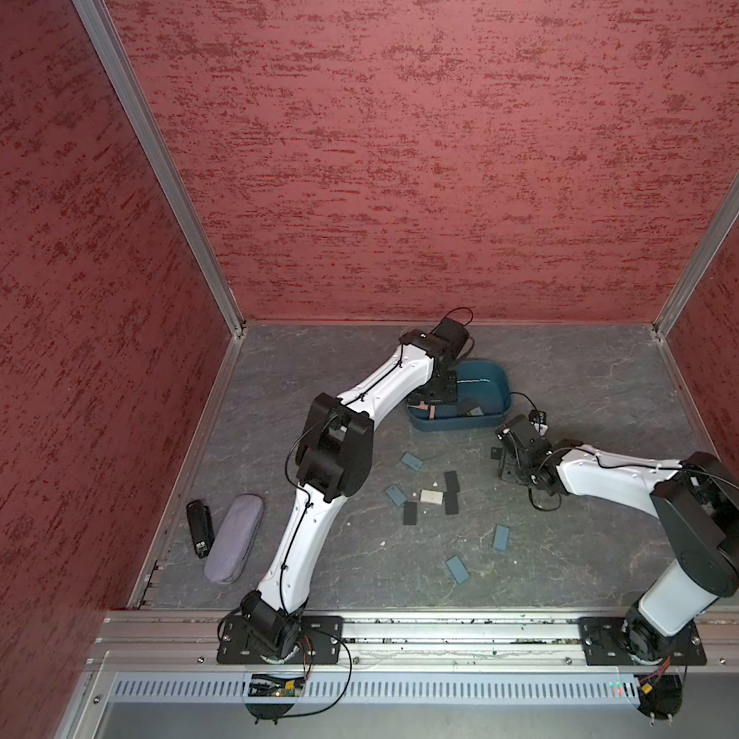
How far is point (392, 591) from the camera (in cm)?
80.9
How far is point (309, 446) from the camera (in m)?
0.621
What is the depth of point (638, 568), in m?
0.836
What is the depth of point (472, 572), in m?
0.827
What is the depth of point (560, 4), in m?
0.710
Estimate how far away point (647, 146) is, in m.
0.889
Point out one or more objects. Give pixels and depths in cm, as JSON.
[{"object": "blue eraser", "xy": [501, 536], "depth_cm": 86.7}, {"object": "black eraser mid right", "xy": [472, 406], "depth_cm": 101.8}, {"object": "grey eraser tilted", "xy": [521, 516], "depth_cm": 89.6}, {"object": "aluminium front rail", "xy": [467, 643], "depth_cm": 76.8}, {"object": "blue eraser tilted top", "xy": [413, 462], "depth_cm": 96.2}, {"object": "blue eraser", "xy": [395, 492], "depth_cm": 91.7}]
